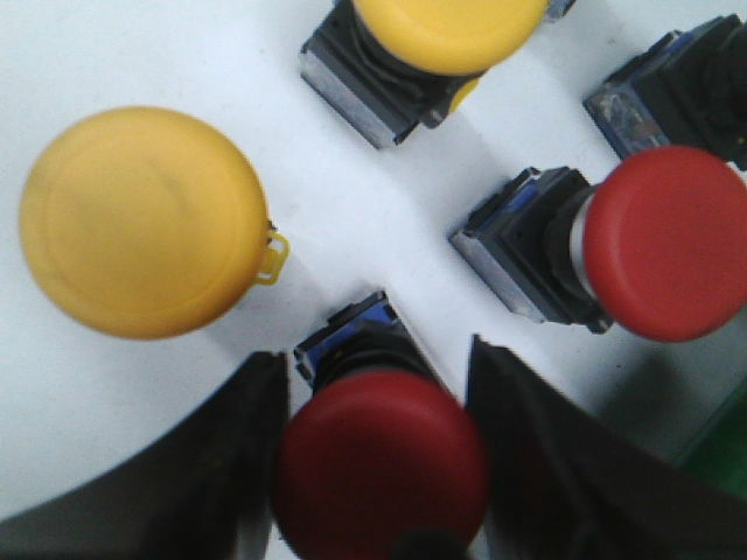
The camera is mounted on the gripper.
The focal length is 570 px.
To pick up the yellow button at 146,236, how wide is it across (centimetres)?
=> Approx. 3.7 centimetres
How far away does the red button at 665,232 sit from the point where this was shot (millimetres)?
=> Approx. 111 millimetres
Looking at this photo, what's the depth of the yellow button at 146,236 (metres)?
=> Approx. 0.092 metres
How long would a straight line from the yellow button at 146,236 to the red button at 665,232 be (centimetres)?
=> Approx. 9.4 centimetres
